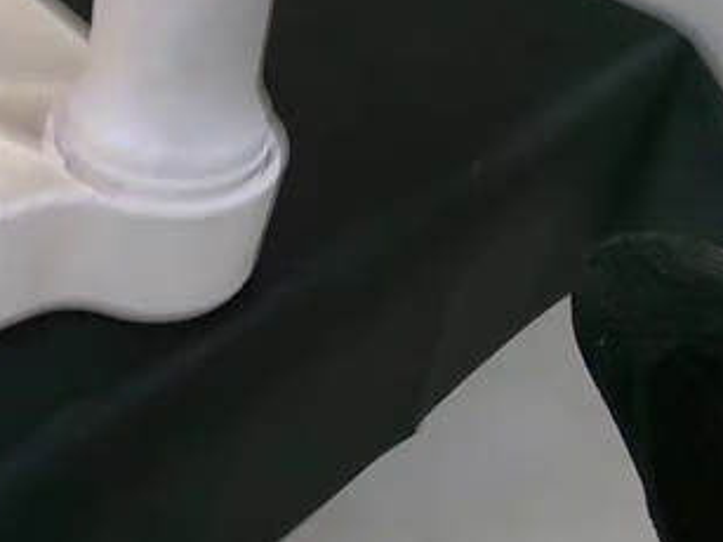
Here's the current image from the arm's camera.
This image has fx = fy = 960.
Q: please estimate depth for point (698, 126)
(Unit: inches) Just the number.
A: 17.9
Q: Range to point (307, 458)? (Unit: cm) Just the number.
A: 29.5
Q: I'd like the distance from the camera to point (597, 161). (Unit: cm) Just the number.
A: 40.4
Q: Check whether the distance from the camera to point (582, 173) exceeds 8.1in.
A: Yes
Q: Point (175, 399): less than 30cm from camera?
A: Yes
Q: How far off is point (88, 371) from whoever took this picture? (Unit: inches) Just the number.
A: 8.5
